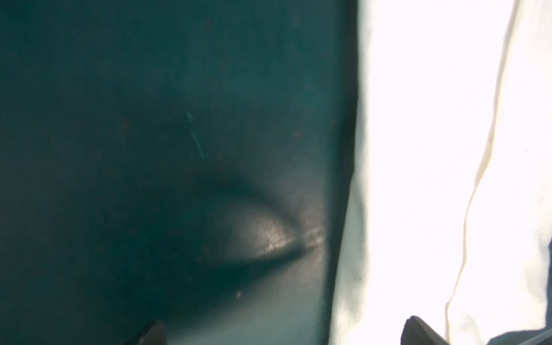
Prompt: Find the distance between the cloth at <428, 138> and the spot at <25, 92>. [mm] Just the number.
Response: 157

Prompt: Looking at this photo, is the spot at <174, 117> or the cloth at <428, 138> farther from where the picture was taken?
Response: cloth at <428, 138>

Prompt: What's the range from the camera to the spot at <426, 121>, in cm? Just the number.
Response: 12.1

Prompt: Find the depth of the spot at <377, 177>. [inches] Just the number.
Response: 4.7

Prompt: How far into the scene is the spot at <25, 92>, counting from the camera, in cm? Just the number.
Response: 7.0

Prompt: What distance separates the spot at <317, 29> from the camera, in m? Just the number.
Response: 0.097

